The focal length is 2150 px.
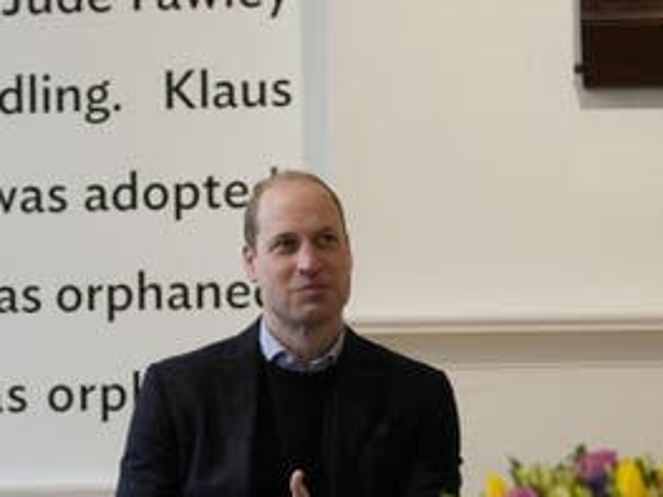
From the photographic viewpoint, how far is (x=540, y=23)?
15.5 ft

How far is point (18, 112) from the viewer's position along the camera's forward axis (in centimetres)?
494

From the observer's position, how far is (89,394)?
16.0 feet

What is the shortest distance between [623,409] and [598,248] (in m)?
0.35

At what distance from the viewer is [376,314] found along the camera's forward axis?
15.2 ft

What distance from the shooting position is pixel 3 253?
4925 mm

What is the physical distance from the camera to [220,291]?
16.0 ft

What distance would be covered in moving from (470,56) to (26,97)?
3.37 ft

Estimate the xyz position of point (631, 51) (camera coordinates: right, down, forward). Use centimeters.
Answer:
(63, -42, 464)

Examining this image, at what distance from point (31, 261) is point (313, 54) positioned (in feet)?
2.64

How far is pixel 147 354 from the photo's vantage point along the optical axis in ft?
16.0

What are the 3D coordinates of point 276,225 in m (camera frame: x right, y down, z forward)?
(-0.10, -0.04, 4.05)

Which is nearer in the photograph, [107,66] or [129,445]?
[129,445]

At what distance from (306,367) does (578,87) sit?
1025mm

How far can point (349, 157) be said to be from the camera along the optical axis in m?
4.67

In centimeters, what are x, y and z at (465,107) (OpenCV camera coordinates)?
(29, -30, 470)

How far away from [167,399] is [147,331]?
0.85 m

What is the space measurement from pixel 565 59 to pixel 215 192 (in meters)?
0.84

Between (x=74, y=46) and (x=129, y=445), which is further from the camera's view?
(x=74, y=46)

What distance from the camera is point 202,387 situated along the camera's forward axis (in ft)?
13.3

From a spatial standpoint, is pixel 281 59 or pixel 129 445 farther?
pixel 281 59
